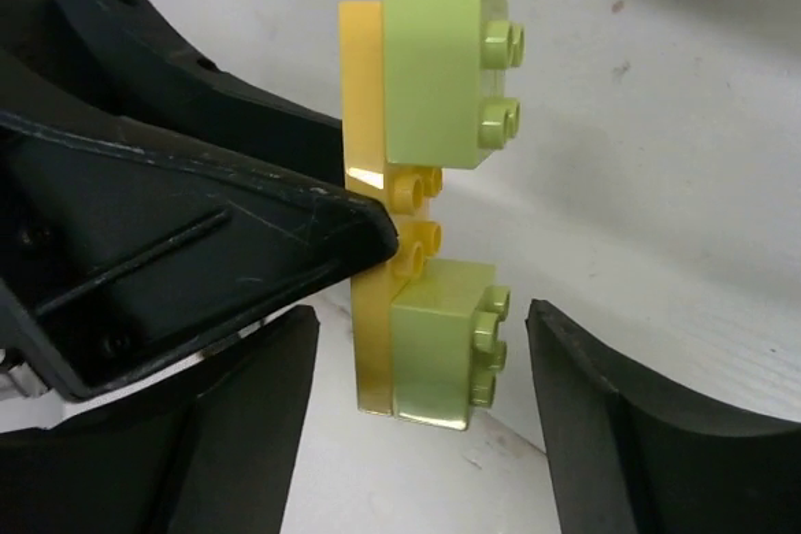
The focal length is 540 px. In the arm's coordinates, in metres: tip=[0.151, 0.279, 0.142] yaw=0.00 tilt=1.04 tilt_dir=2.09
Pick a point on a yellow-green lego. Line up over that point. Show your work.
Yellow-green lego: at (452, 41)
Spot straight below the gripper: (421, 313)
Error right in the image ≈ 0.037 m
Error up in the image ≈ 0.058 m
Image right, in the arm's axes = (cos(yaw), sin(yaw)) = (cos(0.00), sin(0.00)) = (1.000, 0.000)
Image up, in the arm's axes = (-sin(yaw), cos(yaw)) = (0.000, 1.000)
Move = error right * image right + error up * image up = 0.037 * (1.000, 0.000) + 0.058 * (0.000, 1.000) = (0.037, 0.058) m
Goal = tip + move = (0.151, 0.279) + (0.037, 0.058) = (0.188, 0.337) m
Distance to move = sqrt(0.037^2 + 0.058^2) = 0.069 m
Already lined up (within 0.02 m)? 0.069 >= 0.02, so no
